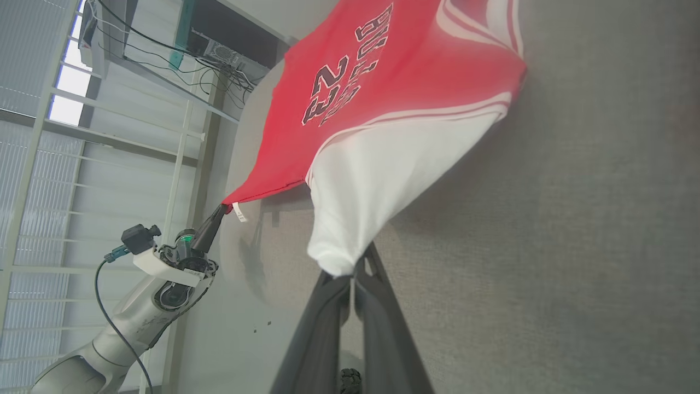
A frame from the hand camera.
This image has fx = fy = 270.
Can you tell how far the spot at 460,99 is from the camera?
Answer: Depth: 175 mm.
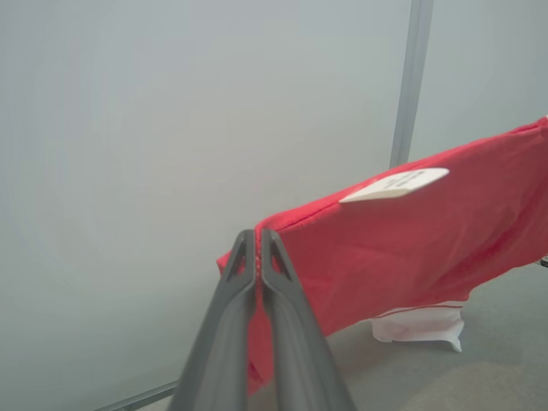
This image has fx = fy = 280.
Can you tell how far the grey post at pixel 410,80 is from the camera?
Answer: Depth: 635 mm.
